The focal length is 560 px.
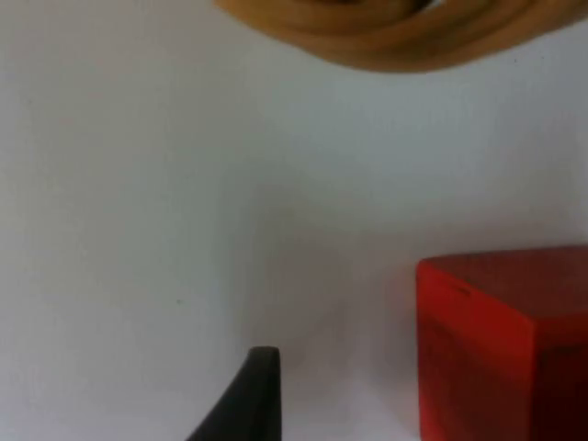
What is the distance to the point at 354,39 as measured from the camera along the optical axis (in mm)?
67

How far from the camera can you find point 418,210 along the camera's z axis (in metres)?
0.14

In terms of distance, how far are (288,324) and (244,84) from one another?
58 millimetres

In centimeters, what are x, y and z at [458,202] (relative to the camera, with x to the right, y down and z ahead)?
(4.0, -0.7, 14.2)

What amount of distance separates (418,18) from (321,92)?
64mm

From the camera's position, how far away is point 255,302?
136 millimetres

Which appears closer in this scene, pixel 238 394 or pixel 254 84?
pixel 238 394

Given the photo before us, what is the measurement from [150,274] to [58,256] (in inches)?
0.79

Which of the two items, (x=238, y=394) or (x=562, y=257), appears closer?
(x=238, y=394)

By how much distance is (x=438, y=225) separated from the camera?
14.2 centimetres

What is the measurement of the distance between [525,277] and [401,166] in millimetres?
39

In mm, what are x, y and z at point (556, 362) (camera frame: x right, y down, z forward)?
(42, 21, 93)

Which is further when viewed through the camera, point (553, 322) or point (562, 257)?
point (562, 257)

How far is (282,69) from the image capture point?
0.13 metres

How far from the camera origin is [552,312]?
9.4 centimetres

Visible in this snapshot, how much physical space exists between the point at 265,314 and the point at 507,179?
70 mm

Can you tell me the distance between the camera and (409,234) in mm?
141

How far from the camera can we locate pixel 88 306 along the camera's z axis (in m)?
0.13

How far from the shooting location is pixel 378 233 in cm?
13.9

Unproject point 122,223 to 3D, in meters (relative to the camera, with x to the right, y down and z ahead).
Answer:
(-0.040, -0.002, 0.128)
